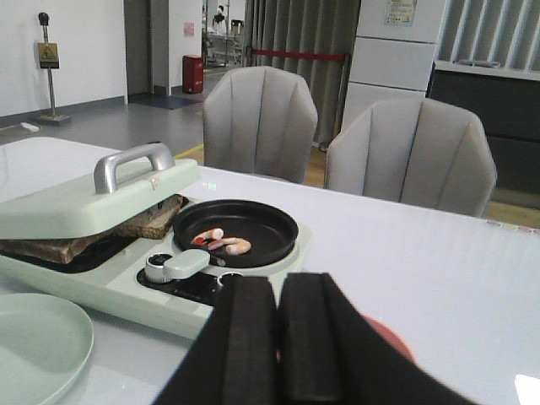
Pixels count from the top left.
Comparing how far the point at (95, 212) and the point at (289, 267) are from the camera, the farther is the point at (289, 267).
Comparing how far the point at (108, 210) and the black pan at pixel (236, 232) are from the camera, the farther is the black pan at pixel (236, 232).
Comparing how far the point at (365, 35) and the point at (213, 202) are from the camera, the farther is the point at (365, 35).
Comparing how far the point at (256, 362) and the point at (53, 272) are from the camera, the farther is the point at (53, 272).
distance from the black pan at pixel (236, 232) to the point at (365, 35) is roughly 2871mm
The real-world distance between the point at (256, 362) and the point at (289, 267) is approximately 425mm.
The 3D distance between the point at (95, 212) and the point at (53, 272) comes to 87mm.
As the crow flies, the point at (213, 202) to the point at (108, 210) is 188mm.
